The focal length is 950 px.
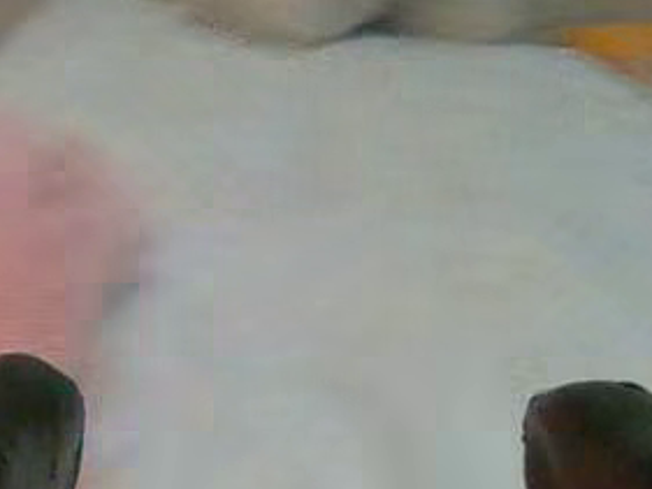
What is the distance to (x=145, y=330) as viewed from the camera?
1.548 feet

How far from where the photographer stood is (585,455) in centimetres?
9.1

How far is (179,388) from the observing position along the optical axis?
431mm

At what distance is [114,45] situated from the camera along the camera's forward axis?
3.191ft

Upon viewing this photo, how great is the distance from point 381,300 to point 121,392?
19.6cm

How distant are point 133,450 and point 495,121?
0.656m

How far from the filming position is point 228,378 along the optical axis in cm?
44.7

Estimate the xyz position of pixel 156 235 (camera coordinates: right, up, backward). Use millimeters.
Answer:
(-106, 5, -584)

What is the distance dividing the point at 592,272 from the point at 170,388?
0.348m

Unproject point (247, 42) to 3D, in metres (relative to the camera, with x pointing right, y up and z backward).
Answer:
(-0.091, 0.222, -1.072)

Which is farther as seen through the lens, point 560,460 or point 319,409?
point 319,409

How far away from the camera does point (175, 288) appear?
523 mm

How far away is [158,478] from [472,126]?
2.066ft

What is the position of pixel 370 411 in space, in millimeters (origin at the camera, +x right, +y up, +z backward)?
(20, -80, -448)

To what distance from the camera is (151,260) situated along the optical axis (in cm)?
54.8

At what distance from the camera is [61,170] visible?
1.214ft

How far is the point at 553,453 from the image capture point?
9.8cm

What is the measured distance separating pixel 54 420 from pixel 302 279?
475 millimetres

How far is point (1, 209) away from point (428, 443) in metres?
0.219
